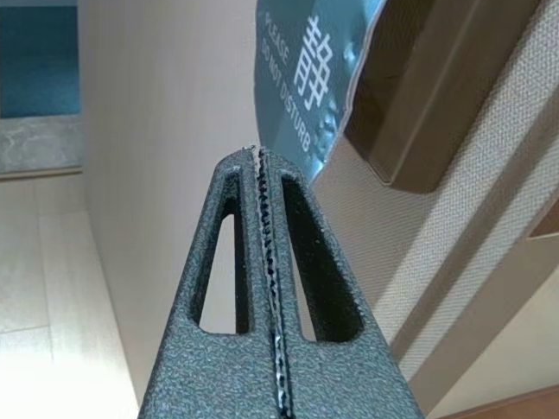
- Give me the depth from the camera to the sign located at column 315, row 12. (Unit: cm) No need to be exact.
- 18 centimetres
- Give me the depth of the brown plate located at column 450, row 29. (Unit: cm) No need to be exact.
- 19 centimetres
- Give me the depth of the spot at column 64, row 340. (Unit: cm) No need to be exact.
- 106 centimetres
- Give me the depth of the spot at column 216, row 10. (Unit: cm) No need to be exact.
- 37 centimetres
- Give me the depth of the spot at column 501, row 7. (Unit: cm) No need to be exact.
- 18 centimetres
